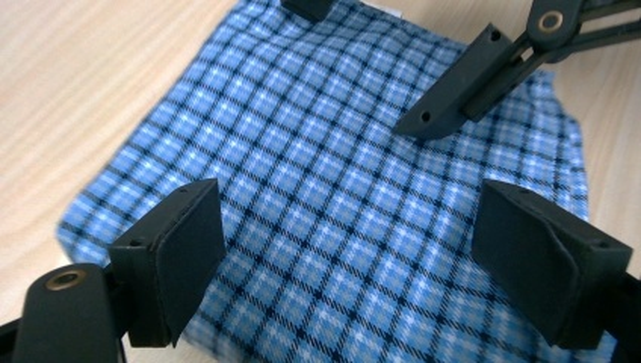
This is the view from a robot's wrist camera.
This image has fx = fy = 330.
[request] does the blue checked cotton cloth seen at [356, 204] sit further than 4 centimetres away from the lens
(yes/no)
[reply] yes
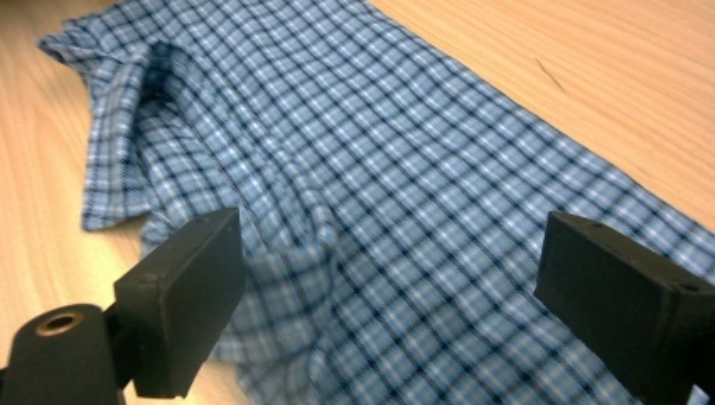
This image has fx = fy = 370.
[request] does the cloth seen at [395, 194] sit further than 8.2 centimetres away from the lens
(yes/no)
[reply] yes
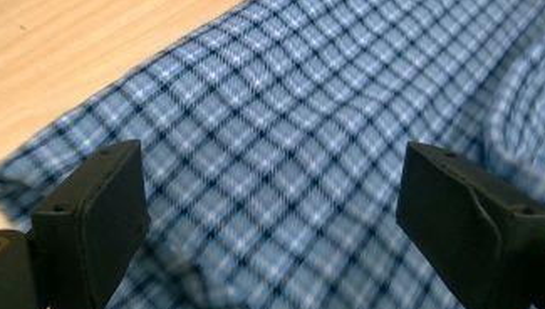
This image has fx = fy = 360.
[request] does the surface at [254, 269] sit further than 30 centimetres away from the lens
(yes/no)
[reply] no
